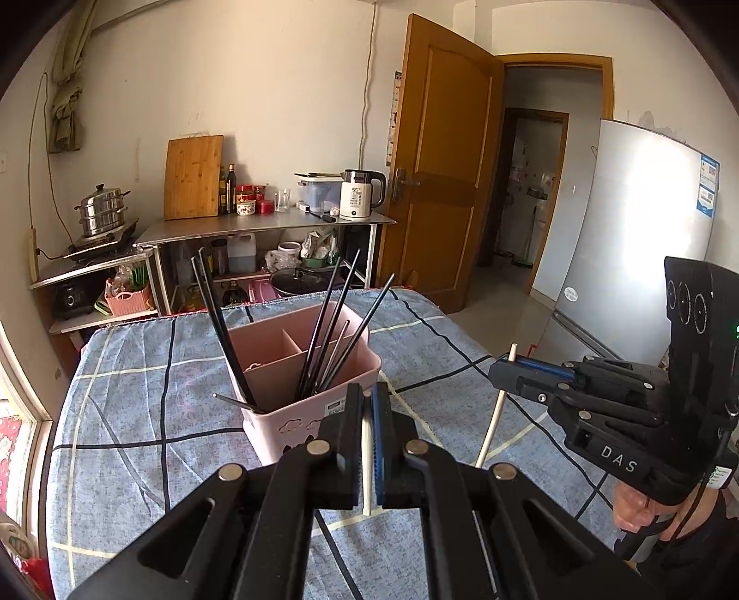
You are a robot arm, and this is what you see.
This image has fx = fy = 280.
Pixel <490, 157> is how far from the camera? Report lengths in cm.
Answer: 150.8 cm
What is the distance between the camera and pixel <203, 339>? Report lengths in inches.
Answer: 17.6 in
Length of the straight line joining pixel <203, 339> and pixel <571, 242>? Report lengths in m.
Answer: 2.901 m
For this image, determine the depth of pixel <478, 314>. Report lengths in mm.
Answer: 2151 mm
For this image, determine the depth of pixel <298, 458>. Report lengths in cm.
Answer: 7.3 cm
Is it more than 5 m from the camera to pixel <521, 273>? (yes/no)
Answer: no
